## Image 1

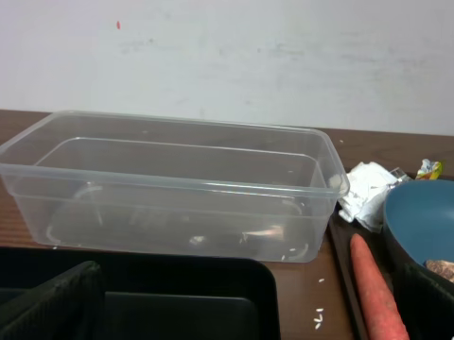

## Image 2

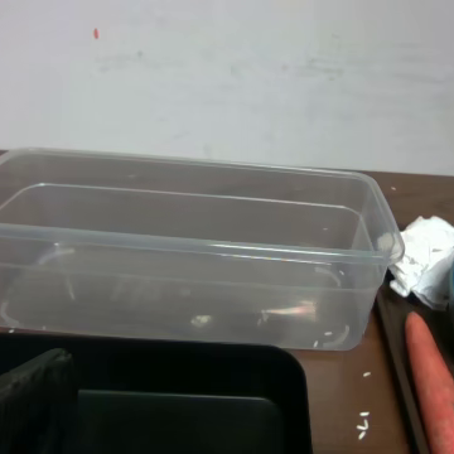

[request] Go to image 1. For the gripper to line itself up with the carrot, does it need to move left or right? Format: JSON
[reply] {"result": "right"}
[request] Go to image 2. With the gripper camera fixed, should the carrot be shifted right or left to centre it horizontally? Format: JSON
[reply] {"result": "left"}
